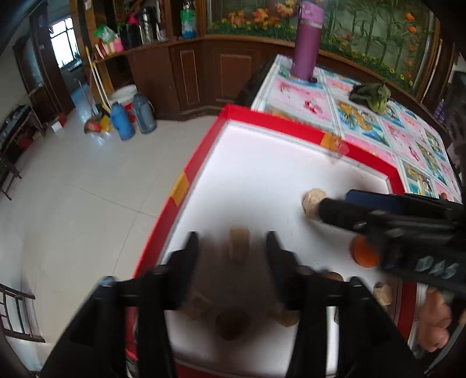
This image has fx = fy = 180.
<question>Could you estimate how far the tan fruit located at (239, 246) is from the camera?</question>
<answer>0.119 metres</answer>
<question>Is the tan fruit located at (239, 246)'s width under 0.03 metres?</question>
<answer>yes</answer>
